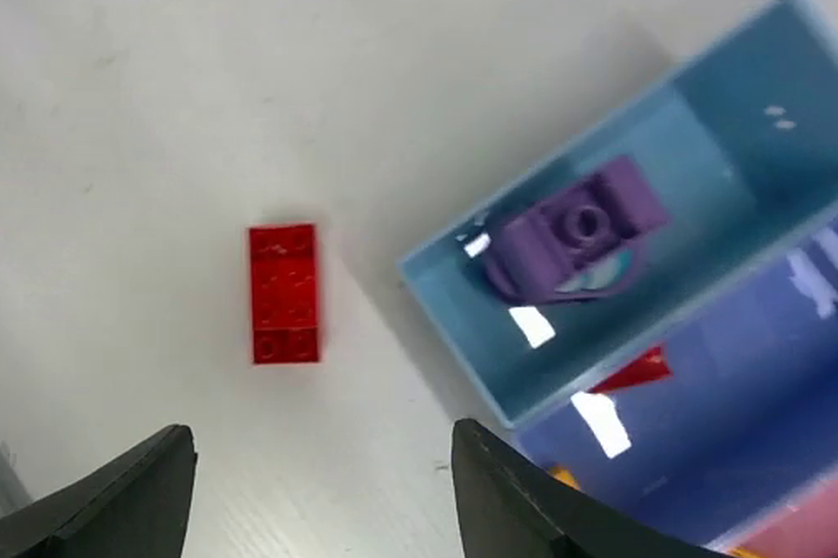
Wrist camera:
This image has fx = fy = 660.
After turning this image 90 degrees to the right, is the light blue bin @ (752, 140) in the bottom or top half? Bottom.
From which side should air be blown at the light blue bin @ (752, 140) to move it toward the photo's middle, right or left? Right.
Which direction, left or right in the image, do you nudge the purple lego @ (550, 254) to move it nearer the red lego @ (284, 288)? Left.
